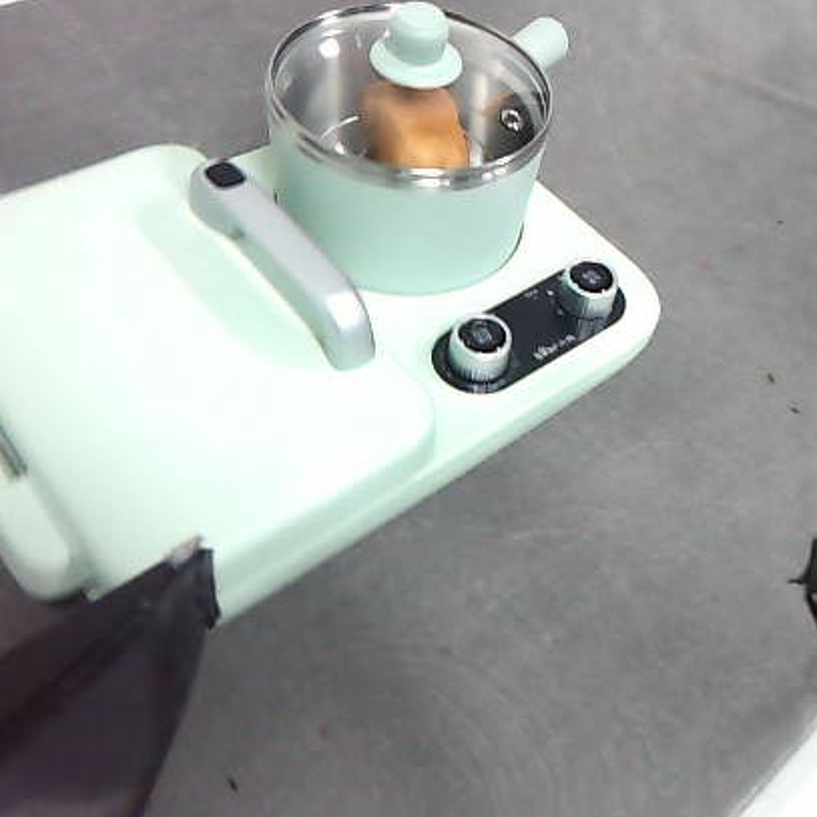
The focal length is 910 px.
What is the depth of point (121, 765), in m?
0.100
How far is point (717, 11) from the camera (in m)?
0.904
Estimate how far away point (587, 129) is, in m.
0.751
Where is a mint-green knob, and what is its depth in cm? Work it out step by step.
Location: (414, 57)
Endpoints: (415, 3), (415, 87)
Size in pixels = 87 - 3 = 84 px
Actual size ≈ 4.4 cm
Distance = focal length · actual size / size in pixels = 910 · 4.4 / 84 = 47.7 cm
